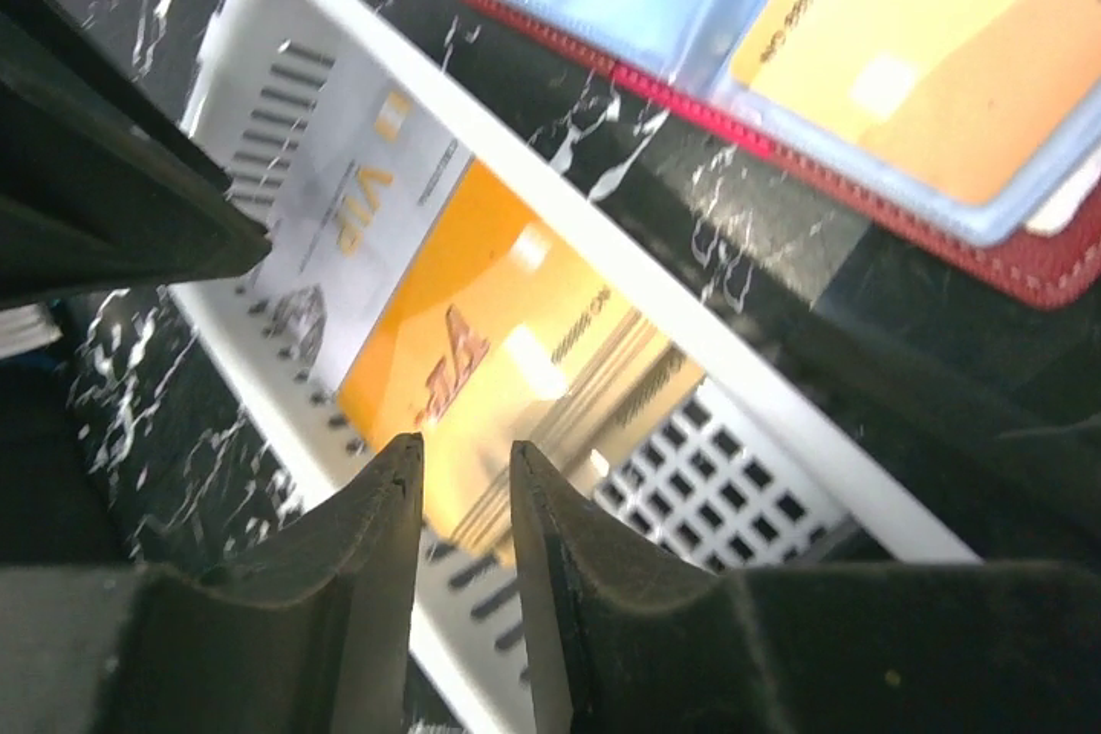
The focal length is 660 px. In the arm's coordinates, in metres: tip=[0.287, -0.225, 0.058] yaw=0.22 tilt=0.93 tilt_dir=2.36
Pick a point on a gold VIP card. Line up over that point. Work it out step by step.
Gold VIP card: at (942, 83)
Where the gripper would land: (505, 437)
Error right in the image ≈ 0.083 m
Error up in the image ≈ 0.073 m
Image right, in the arm's axes = (cos(yaw), sin(yaw)) = (cos(0.22), sin(0.22)) = (0.976, 0.218)
Image up, in the arm's axes = (-sin(yaw), cos(yaw)) = (-0.218, 0.976)
Move = error right * image right + error up * image up = 0.083 * (0.976, 0.218) + 0.073 * (-0.218, 0.976) = (0.065, 0.089) m
New position = tip + move = (0.287, -0.225) + (0.065, 0.089) = (0.352, -0.136) m
Length of the move = sqrt(0.065^2 + 0.089^2) = 0.110 m
Lined up before the move (within 0.02 m)? 0.110 >= 0.02, so no
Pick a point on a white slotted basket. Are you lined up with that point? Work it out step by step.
White slotted basket: at (277, 38)
Where the gripper would land: (505, 437)
Error right in the image ≈ -0.072 m
Error up in the image ≈ 0.105 m
Image right, in the arm's axes = (cos(yaw), sin(yaw)) = (cos(0.22), sin(0.22)) = (0.976, 0.218)
Image up, in the arm's axes = (-sin(yaw), cos(yaw)) = (-0.218, 0.976)
Move = error right * image right + error up * image up = -0.072 * (0.976, 0.218) + 0.105 * (-0.218, 0.976) = (-0.093, 0.087) m
New position = tip + move = (0.287, -0.225) + (-0.093, 0.087) = (0.194, -0.138) m
Length of the move = sqrt((-0.093)^2 + 0.087^2) = 0.127 m
Lined up (within 0.02 m)? 0.127 >= 0.02, so no
